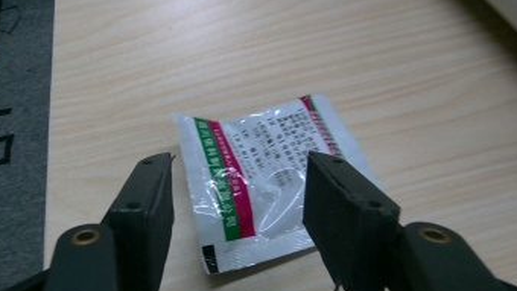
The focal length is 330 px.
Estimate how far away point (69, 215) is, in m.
0.147
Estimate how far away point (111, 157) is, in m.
0.160
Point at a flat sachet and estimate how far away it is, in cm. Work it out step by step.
Location: (268, 177)
Edges: (268, 108), (297, 250)
Size in the image = √((297 − 268)² + (250 − 108)²) = 145 px
True size ≈ 6.6 cm
Depth = focal length × true size ÷ size in the image = 330 × 6.6 ÷ 145 = 15.0 cm
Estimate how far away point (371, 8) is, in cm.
19.7
